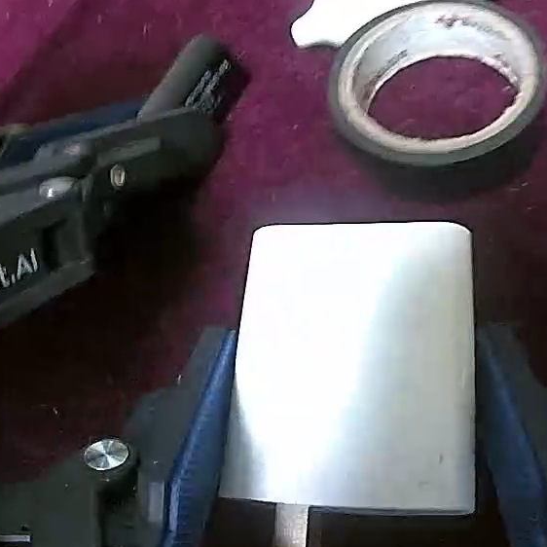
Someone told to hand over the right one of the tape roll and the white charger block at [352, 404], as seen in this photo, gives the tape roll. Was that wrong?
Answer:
no
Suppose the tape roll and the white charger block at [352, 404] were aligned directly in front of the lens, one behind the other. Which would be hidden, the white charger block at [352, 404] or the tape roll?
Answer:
the tape roll
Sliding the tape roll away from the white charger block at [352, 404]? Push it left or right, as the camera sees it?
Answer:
right
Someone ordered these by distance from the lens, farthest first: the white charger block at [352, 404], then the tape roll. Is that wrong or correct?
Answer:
wrong
